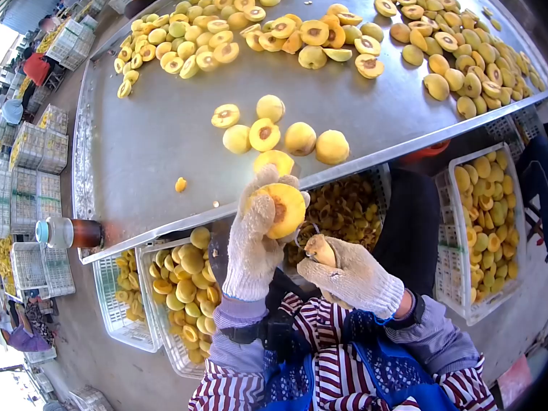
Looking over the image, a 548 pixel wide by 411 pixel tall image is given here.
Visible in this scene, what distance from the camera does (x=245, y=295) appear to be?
0.874ft

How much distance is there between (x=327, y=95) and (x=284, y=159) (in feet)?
0.65

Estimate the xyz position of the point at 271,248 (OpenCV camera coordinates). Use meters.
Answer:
(-0.002, 0.055, 0.284)

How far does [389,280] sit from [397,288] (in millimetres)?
14

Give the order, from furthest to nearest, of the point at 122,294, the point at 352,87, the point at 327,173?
the point at 122,294
the point at 352,87
the point at 327,173

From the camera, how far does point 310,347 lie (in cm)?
31.9

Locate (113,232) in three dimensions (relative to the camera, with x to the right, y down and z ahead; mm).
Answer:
(-501, 92, 566)

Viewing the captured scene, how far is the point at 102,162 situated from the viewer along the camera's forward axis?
0.62 m

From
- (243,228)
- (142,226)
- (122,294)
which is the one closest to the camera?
(243,228)

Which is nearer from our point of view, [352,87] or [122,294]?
[352,87]

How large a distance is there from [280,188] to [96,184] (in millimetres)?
759

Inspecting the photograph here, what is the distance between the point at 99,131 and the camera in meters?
0.64

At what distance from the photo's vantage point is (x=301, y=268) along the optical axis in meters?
0.23

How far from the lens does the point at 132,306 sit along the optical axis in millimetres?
857

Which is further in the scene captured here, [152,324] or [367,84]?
[152,324]

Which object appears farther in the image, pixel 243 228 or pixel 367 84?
pixel 367 84

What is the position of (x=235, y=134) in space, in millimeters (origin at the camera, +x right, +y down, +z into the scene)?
(-82, -153, 460)

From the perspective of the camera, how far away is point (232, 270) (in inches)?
10.28

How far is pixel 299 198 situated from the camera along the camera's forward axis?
10.06 inches

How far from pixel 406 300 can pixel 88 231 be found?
0.84m

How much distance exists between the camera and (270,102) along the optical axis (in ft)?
1.44

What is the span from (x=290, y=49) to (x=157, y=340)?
1052mm

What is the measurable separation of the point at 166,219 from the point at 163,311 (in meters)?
0.42
